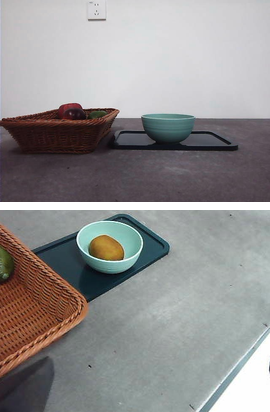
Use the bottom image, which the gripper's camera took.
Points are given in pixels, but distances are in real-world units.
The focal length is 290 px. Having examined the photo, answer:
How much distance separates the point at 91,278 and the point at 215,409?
0.310 m

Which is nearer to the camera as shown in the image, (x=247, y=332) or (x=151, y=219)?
(x=247, y=332)

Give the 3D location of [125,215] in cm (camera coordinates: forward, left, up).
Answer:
(68.3, 2.2, 22.7)

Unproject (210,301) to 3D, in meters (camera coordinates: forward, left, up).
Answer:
(0.542, -0.143, 0.017)

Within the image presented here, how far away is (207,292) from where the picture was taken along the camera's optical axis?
558mm

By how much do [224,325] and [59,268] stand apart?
0.323 meters

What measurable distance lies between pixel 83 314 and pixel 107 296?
0.109m

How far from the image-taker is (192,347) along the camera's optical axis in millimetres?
476

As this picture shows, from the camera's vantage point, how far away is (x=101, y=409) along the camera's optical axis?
406 mm

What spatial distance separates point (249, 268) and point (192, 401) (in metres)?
0.340

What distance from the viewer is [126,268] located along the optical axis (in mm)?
547

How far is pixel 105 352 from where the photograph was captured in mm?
459

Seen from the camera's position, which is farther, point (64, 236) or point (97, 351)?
point (64, 236)

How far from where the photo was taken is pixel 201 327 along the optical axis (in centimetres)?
50.3

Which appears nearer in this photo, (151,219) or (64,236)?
(64,236)

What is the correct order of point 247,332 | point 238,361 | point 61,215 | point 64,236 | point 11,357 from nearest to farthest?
point 11,357, point 238,361, point 247,332, point 64,236, point 61,215

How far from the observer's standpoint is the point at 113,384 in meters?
0.429

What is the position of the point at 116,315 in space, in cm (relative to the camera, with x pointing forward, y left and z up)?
(50.4, 3.1, -0.8)

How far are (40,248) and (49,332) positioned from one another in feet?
0.820

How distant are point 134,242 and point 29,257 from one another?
194 millimetres

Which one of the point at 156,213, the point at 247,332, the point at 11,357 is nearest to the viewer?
the point at 11,357

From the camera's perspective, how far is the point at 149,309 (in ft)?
1.701

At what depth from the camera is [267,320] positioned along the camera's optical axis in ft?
1.731
